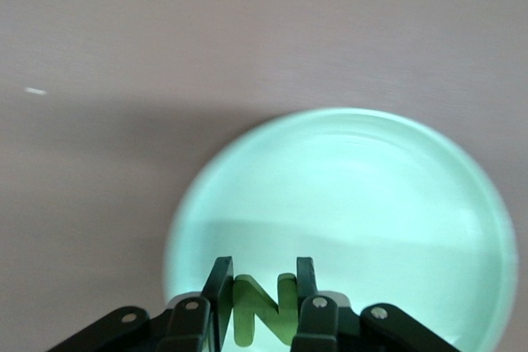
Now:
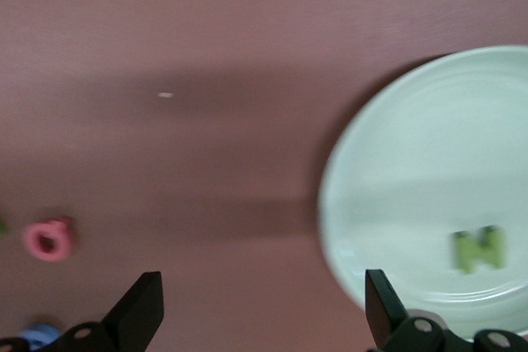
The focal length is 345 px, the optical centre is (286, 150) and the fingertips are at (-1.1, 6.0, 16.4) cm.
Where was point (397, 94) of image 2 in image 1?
[277, 136]
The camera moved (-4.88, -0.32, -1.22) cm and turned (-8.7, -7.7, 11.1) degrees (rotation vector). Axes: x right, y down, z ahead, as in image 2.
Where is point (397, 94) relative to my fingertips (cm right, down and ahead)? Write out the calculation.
Match in image 1: (277, 136)
Lens distortion: small
Without the rotation = (277, 136) rotated by (8.7, 7.7, -11.1) degrees = (316, 80)
Disparity in x = 316 - 397 = -81 px
Pixels from centre = 316 - 286 = 30 px
Depth = (focal length * move right - pixels from centre * move ahead) / disparity = (345 * (-4.88) - 30 * (-1.22)) / (-81) = (-1683.6 - (-36.6)) / (-81) = -1647 / (-81) = 20.3 cm
Right of the camera = (x - centre x) * depth / focal length = (397 - 286) * 20.3 / 345 = 6.5 cm
Down from the camera = (y - centre y) * depth / focal length = (94 - 150) * 20.3 / 345 = -3.3 cm
Offset = (right, down, depth) - fingertips = (6.5, -3.3, 20.3) - (-1.1, 6.0, 16.4) = (7.6, -9.3, 3.9) cm
Between the fingers? no
